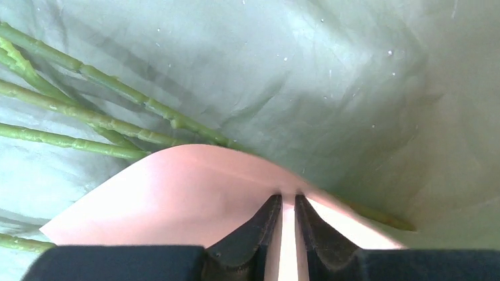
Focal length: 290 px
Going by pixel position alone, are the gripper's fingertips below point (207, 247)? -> no
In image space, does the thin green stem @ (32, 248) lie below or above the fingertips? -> below
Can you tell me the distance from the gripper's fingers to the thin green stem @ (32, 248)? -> approx. 12.0 centimeters
